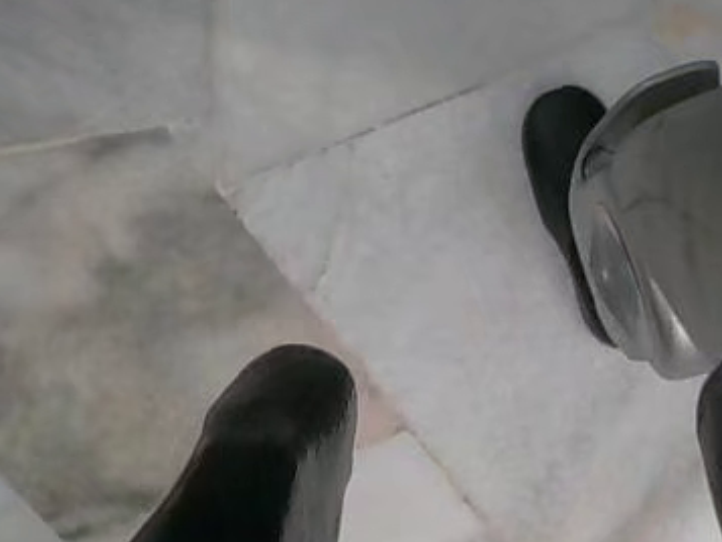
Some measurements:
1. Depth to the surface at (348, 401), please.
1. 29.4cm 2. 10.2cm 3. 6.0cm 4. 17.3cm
2.
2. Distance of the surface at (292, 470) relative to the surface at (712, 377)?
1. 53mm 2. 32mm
1.
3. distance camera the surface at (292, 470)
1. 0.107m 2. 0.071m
2.
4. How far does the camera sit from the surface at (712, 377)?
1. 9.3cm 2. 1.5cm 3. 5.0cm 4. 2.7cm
1.
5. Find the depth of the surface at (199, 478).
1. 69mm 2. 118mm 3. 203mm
1.
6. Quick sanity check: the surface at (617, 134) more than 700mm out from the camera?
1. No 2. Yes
1.
